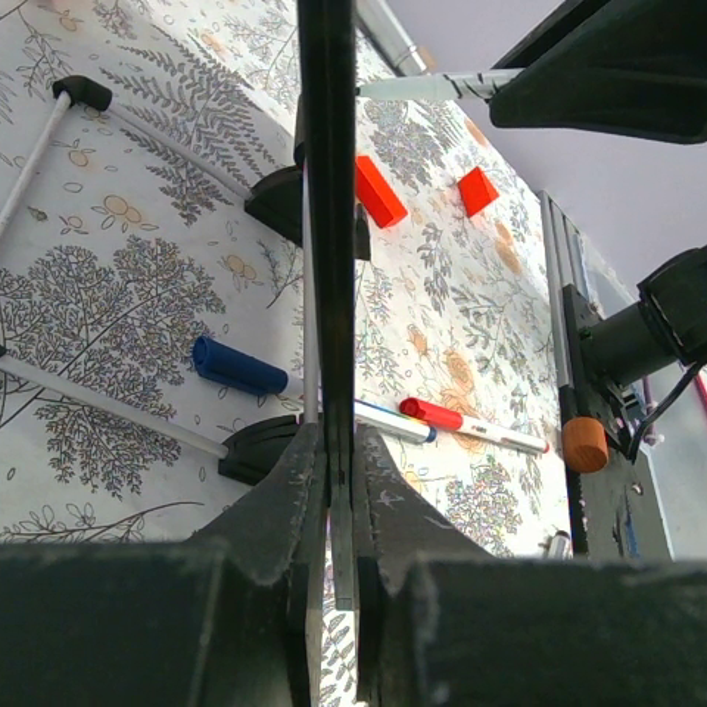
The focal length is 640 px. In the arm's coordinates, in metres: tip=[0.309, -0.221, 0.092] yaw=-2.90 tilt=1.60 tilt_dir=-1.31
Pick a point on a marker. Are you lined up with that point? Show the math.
Marker: at (441, 419)
Spot straight below the gripper: (157, 558)
Gap right in the picture: about 0.138 m
Gap up in the picture: about 0.117 m
Picture right, in the arm's axes = (cos(yaw), sin(yaw)) = (cos(-2.90), sin(-2.90)) = (-0.971, -0.239)
Picture up, in the arm's axes = (-sin(yaw), cos(yaw)) = (0.239, -0.971)
Move = gap right * picture right + gap up * picture up = 0.138 * (-0.971, -0.239) + 0.117 * (0.239, -0.971) = (-0.106, -0.147) m
Goal = tip + move = (0.309, -0.221) + (-0.106, -0.147) = (0.203, -0.368) m
Length of the move = sqrt((-0.106)^2 + (-0.147)^2) = 0.181 m
Lined up (within 0.02 m)? 0.181 >= 0.02, so no
